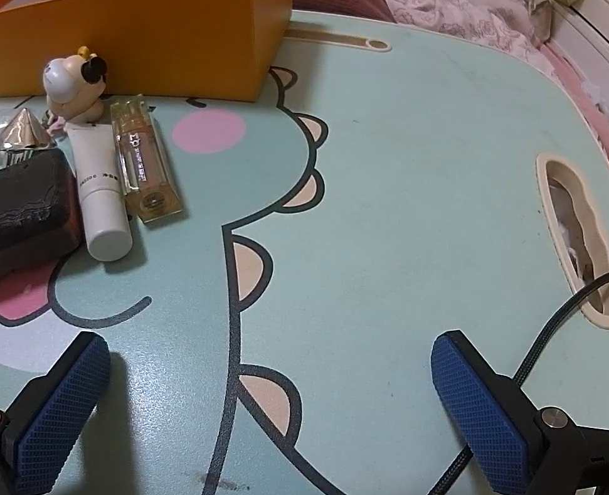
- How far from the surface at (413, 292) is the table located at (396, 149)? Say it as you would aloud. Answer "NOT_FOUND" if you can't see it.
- eight centimetres
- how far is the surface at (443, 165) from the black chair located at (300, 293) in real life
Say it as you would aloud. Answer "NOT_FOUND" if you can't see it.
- NOT_FOUND
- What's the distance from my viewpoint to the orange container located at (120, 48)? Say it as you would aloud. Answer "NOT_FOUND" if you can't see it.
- seventeen centimetres
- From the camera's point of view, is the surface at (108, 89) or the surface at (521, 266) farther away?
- the surface at (108, 89)
